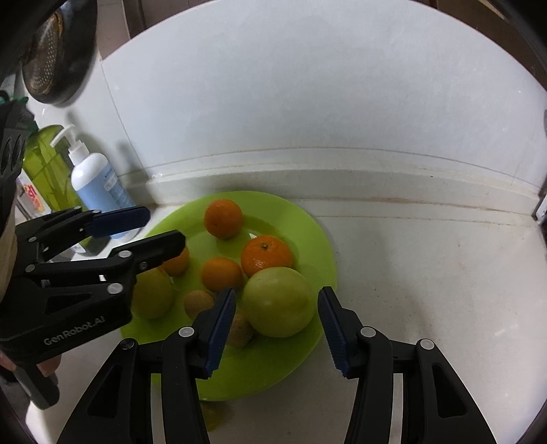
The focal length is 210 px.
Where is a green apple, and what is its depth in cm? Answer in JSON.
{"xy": [278, 301], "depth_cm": 12.1}
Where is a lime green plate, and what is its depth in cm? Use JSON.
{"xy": [251, 369], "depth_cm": 12.5}
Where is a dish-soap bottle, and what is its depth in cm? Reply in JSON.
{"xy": [105, 198], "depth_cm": 19.5}
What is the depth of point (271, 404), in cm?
11.8
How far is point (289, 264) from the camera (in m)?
0.167
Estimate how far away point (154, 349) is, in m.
0.067
